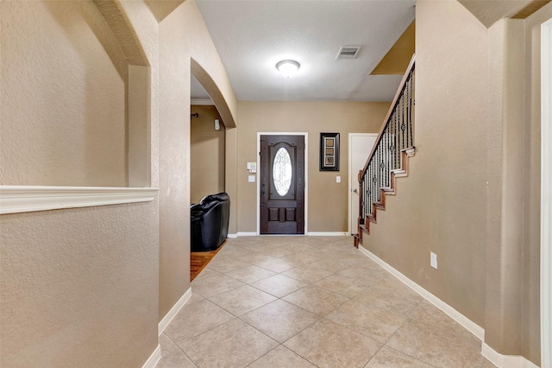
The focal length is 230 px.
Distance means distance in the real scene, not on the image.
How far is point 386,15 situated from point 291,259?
9.85ft

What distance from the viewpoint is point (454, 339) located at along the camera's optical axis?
1549 millimetres

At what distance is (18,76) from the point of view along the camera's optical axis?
2.47ft

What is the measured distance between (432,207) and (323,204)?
2.77 m

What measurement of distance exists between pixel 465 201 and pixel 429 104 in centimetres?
91

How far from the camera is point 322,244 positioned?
4027 mm

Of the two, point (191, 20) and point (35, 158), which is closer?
point (35, 158)

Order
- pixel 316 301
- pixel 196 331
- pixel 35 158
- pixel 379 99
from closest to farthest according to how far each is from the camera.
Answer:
1. pixel 35 158
2. pixel 196 331
3. pixel 316 301
4. pixel 379 99

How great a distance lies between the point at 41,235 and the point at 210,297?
167cm

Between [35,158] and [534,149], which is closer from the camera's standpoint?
[35,158]

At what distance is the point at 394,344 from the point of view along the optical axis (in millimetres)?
1502

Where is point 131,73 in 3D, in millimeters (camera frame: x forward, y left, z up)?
(1330, 820, 624)

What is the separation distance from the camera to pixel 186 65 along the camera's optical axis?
206 centimetres

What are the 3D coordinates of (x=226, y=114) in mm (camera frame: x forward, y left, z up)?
(4070, 861, 1206)

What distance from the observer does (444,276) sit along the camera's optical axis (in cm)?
187

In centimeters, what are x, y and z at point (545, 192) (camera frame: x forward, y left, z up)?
(121, -139, -4)

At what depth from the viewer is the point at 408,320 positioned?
1.77 metres

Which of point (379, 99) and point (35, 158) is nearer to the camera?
point (35, 158)

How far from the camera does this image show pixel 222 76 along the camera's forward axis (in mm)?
3348

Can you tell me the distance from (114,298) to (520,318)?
210 centimetres

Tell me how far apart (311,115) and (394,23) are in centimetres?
236

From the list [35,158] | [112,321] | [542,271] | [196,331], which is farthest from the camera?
[196,331]

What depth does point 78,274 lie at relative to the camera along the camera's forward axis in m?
0.86
